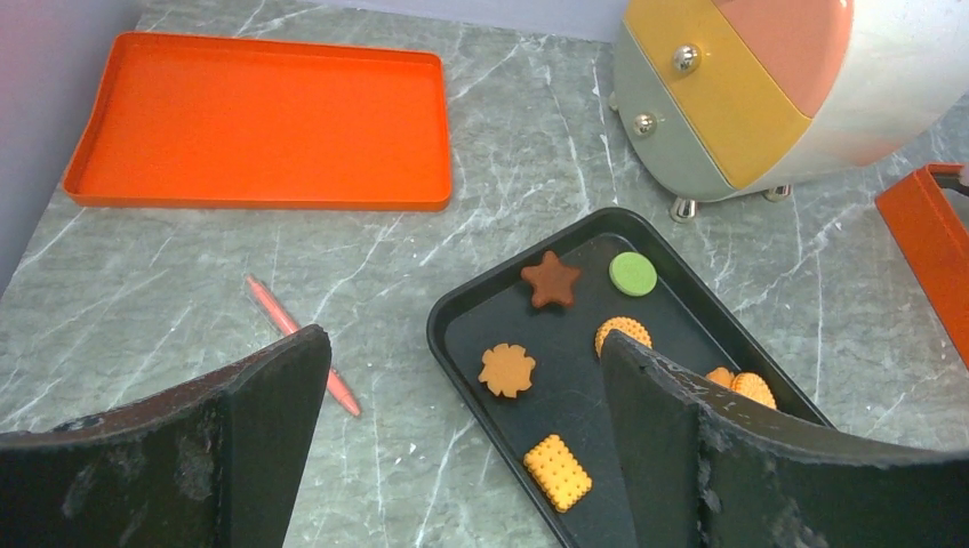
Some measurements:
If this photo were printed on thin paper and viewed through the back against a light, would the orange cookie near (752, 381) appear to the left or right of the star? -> left
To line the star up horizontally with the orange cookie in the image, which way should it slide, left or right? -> right
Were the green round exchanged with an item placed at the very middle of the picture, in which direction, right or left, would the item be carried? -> right
